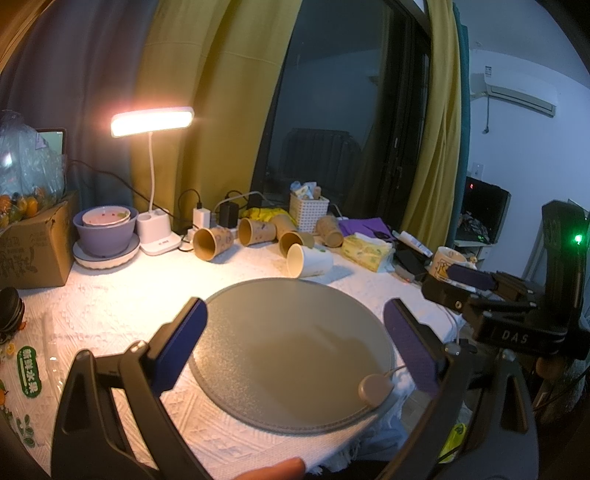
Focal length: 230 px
Q1. How far off is the spot at pixel column 283, row 337 from whoever took this picture (m)? Digits only.
A1. 0.312

Q2. Could you estimate how far the spot at pixel column 476, row 298 is from the camera (m)? Digits only.
A2. 0.118

Q3. Is the spot at pixel column 305, row 219 or is the spot at pixel column 177, row 180 the farther one from the camera?
A3. spot at pixel column 305, row 219

Q4. Quick one: depth of the spot at pixel column 304, row 291 (m)? Digits only.
A4. 0.432

Q5. How far from the camera would you say the spot at pixel column 212, row 240 is (m)? Digits only.
A5. 0.517

Q6. Camera-to-spot at pixel column 166, row 182 range (m)? Digits only.
A6. 0.477

